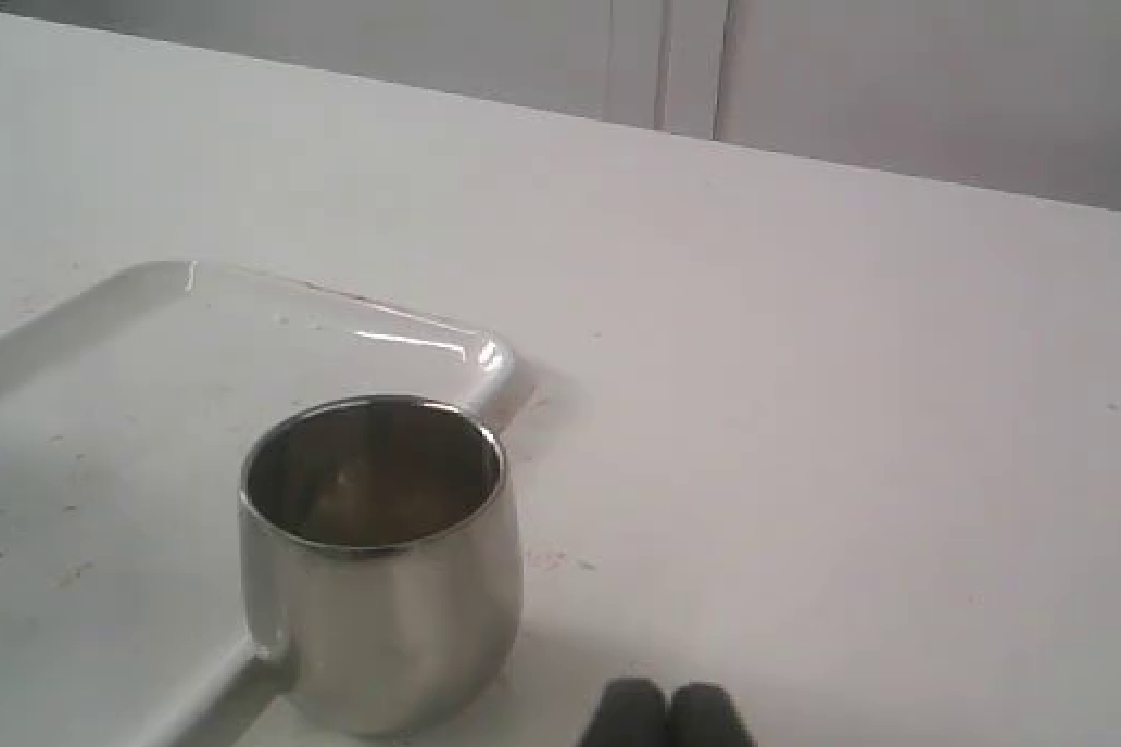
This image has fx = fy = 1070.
What's the depth to the white rectangular tray?
1) 83 centimetres
2) 41 centimetres
2
Edge to edge, how wide is the steel cup?
1) 7 centimetres
2) 14 centimetres
1
Checking: how far is the steel cup from my camera right now?
1) 58 centimetres
2) 28 centimetres
2
